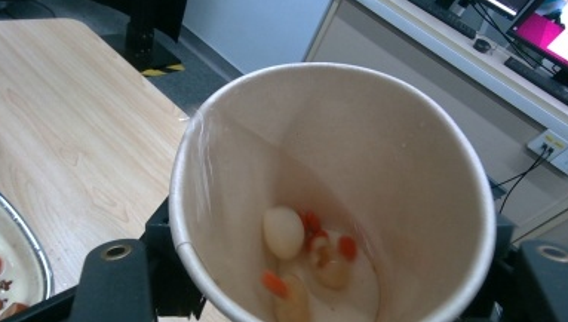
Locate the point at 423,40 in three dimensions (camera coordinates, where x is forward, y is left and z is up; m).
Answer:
(1.171, -0.506, 0.436)

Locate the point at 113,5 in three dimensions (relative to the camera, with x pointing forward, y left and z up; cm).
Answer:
(156.5, 82.5, 75.3)

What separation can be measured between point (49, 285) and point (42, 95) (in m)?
0.363

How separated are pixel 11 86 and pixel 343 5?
1.209 meters

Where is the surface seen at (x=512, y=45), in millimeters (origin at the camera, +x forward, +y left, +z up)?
(1402, -998, 505)

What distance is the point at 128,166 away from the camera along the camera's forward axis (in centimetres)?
41.2

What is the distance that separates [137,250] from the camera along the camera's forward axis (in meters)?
0.066

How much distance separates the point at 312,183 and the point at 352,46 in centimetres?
135.6

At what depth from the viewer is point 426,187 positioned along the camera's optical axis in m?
0.093

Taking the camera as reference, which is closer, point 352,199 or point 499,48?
point 352,199

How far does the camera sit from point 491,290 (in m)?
0.071

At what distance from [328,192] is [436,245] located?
0.184 feet

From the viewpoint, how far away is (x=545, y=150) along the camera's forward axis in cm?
107.8

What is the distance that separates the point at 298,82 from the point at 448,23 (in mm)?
1520

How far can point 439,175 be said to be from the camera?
0.088 m

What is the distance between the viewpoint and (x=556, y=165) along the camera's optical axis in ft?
3.526

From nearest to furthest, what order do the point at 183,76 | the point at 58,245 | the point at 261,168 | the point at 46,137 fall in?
the point at 261,168 < the point at 58,245 < the point at 46,137 < the point at 183,76

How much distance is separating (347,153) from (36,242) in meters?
0.195

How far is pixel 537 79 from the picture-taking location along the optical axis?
47.44 inches

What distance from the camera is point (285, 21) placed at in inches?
58.35

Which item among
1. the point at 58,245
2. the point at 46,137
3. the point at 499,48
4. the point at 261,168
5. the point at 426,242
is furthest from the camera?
the point at 499,48

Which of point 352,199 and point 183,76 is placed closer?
point 352,199

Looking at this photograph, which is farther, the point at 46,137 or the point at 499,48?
the point at 499,48
